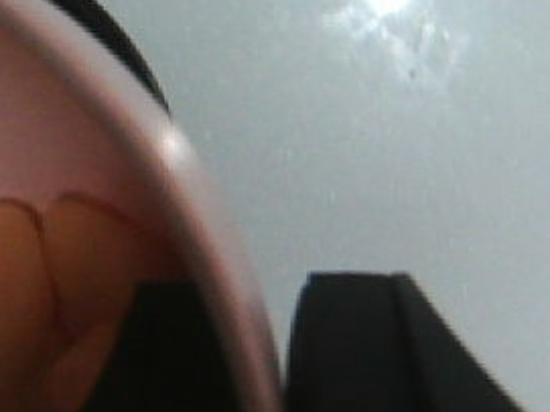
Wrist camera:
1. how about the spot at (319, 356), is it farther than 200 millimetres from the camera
Nope.
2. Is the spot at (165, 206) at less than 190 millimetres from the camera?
Yep.
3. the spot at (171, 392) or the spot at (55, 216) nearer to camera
The spot at (171, 392).
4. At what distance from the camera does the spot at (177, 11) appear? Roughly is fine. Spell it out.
Three hundred thirty-nine millimetres.
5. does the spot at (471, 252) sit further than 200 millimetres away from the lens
Yep.
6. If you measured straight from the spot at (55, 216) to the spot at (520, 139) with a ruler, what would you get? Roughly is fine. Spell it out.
Two hundred thirteen millimetres.
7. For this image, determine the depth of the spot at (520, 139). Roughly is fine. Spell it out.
Three hundred twenty-five millimetres.
